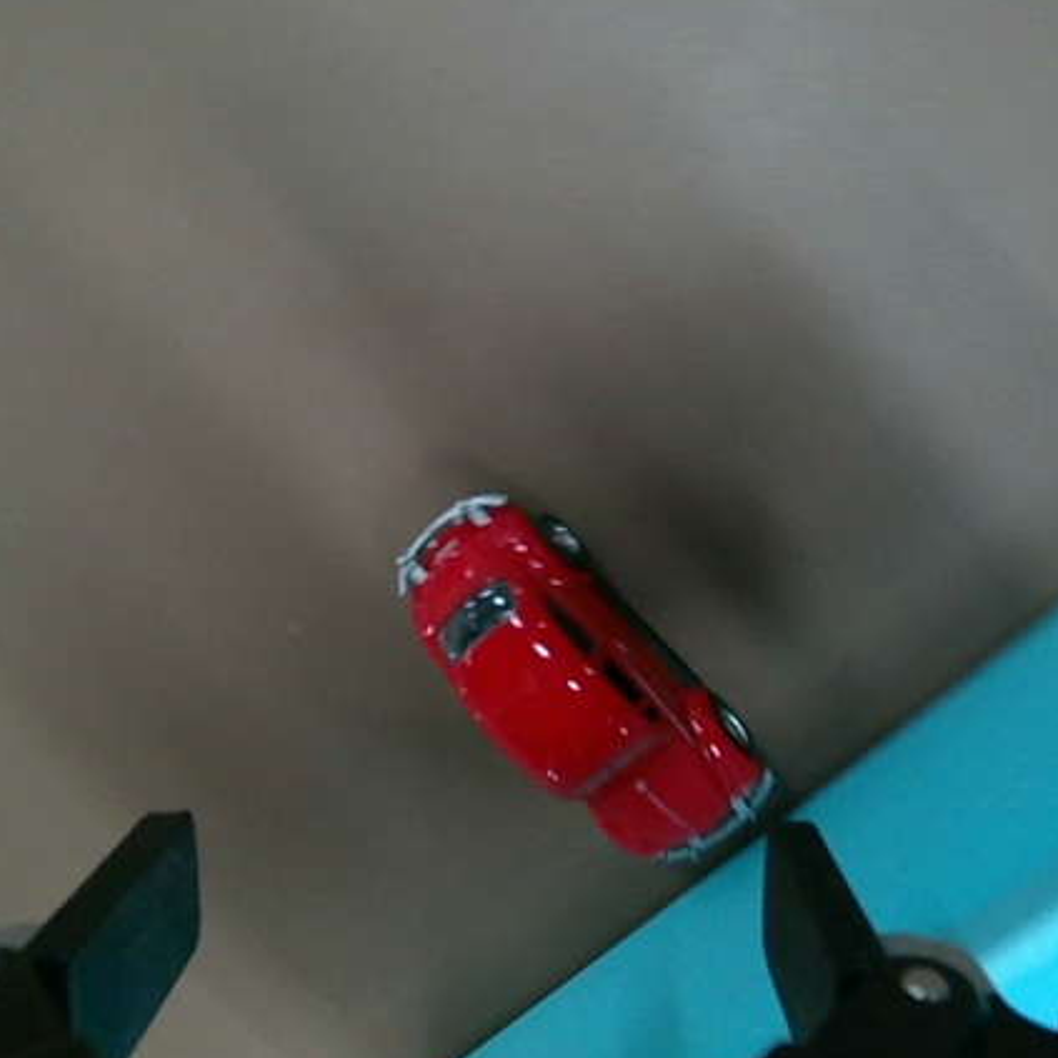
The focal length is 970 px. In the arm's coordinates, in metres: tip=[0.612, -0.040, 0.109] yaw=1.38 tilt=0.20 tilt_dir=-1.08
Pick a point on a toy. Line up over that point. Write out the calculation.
Toy: pixel (551, 661)
Spot straight below the gripper: (547, 683)
Gap right in the image ≈ 0.001 m
Gap up in the image ≈ 0.005 m
Image right, in the arm's axes = (cos(yaw), sin(yaw)) = (cos(1.38), sin(1.38)) = (0.190, 0.982)
Image up, in the arm's axes = (-sin(yaw), cos(yaw)) = (-0.982, 0.190)
Move = gap right × image right + gap up × image up = 0.001 × (0.190, 0.982) + 0.005 × (-0.982, 0.190) = (-0.005, 0.002) m
Goal = tip + move = (0.612, -0.040) + (-0.005, 0.002) = (0.607, -0.038) m
Distance to move = √((-0.005)² + 0.002²) = 0.005 m
Lined up already (within 0.02 m)? 0.005 < 0.02, so yes
